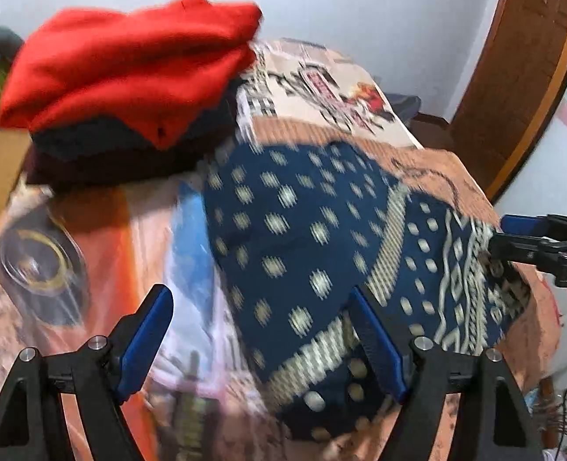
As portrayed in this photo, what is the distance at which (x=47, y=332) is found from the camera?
6.65 inches

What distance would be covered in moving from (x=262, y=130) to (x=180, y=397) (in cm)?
34.9

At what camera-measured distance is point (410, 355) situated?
0.071 meters

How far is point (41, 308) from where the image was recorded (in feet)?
0.579

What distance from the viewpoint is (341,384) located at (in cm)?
11.0

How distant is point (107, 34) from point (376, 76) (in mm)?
1805

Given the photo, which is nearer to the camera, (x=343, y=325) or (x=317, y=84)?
(x=343, y=325)

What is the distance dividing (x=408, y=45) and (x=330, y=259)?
189.2cm

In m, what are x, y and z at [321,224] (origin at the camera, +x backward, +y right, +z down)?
(-0.171, 0.024, -0.004)

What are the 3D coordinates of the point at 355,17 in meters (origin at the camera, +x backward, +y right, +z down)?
(-1.152, 0.447, -1.207)

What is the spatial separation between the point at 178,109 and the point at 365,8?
1.582m

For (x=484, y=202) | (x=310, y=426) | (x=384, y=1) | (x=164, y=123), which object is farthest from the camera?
(x=384, y=1)

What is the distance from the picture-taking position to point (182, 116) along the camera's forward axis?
217 mm

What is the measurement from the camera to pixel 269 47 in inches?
22.83

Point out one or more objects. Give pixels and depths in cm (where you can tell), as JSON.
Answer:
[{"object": "door", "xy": [523, 66]}, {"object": "dark garments", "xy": [106, 154], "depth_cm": 23.7}, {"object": "red garment", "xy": [120, 62], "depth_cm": 15.0}, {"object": "navy sweater", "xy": [304, 216], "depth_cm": 17.3}]

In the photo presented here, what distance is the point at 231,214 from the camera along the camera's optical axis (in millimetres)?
193

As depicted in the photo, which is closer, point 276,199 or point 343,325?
point 343,325

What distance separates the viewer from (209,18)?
0.568ft
